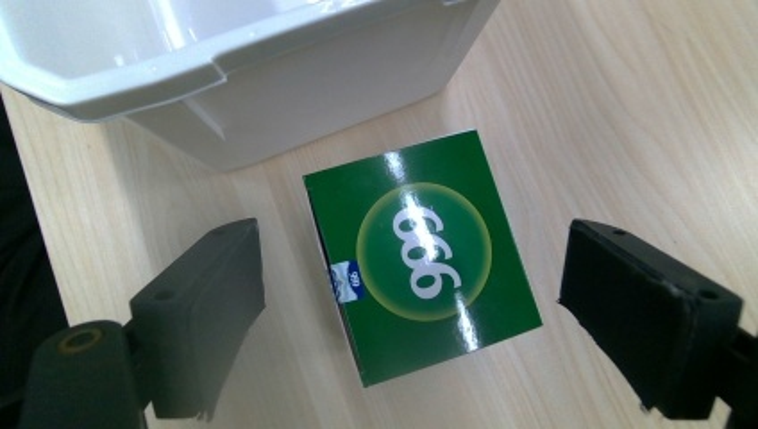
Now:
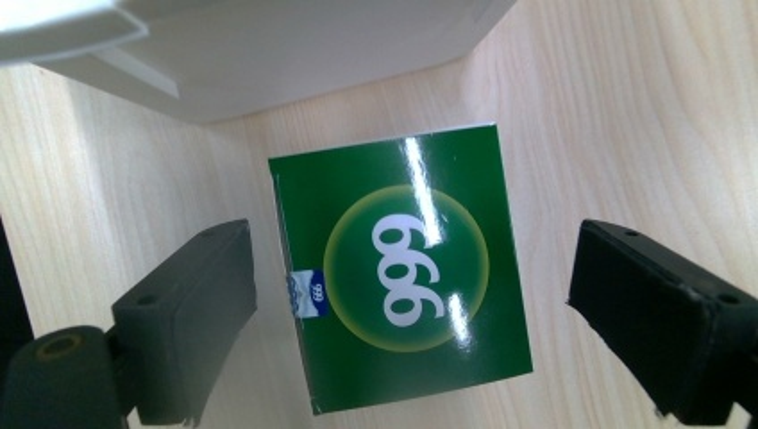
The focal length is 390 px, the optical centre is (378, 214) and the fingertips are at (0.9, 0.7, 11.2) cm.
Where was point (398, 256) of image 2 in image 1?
[417, 240]
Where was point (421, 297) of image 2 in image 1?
[440, 272]
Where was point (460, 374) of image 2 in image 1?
[480, 336]
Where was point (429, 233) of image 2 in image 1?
[440, 219]
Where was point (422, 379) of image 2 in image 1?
[450, 344]
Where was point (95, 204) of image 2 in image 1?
[138, 253]
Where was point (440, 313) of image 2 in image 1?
[458, 284]
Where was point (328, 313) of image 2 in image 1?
[365, 295]
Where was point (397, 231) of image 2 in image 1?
[413, 220]
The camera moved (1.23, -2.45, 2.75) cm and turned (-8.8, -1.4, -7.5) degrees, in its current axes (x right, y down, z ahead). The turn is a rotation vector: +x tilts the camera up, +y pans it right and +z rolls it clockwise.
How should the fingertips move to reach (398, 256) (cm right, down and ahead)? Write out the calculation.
In image 1: (417, 240)
Lens distortion: small
Without the rotation = (417, 240) rotated by (8.8, 1.4, 7.5) degrees = (427, 186)
Parallax in y = 186 - 256 = -70 px
Pixels from centre = 186 - 214 = -28 px
Depth = (focal length × move down - pixels from centre × move ahead) / parallax = (390 × (-2.45) - (-28) × 2.75) / (-70) = (-955.5 - (-77)) / (-70) = -878.5 / (-70) = 12.6 cm
Right of the camera = (x - centre x) × depth / focal length = (398 - 378) × 12.6 / 390 = 0.6 cm
Down from the camera = (y - centre y) × depth / focal length = (256 - 214) × 12.6 / 390 = 1.4 cm
Offset = (right, down, depth) - fingertips = (0.6, 1.4, 12.6) - (0.9, 0.7, 11.2) = (-0.3, 0.7, 1.4) cm
Is that point where the fingertips would close? maybe
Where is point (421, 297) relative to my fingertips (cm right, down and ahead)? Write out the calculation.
In image 1: (440, 272)
Lens distortion: small
Without the rotation = (440, 272) rotated by (8.8, 1.4, 7.5) degrees = (445, 220)
Parallax in y = 220 - 297 = -77 px
Pixels from centre = 220 - 214 = 6 px
Depth = (focal length × move down - pixels from centre × move ahead) / parallax = (390 × (-2.45) - 6 × 2.75) / (-77) = (-955.5 - 16.5) / (-77) = -972 / (-77) = 12.6 cm
Right of the camera = (x - centre x) × depth / focal length = (421 - 378) × 12.6 / 390 = 1.4 cm
Down from the camera = (y - centre y) × depth / focal length = (297 - 214) × 12.6 / 390 = 2.7 cm
Offset = (right, down, depth) - fingertips = (1.4, 2.7, 12.6) - (0.9, 0.7, 11.2) = (0.5, 2.0, 1.4) cm
Is that point where the fingertips would close? no
